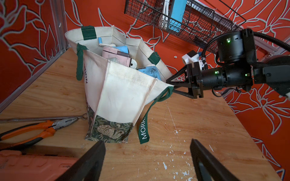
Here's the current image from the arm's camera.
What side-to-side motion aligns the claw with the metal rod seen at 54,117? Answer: 10.6 inches to the left.
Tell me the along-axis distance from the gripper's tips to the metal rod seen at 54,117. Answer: About 6.5 inches.
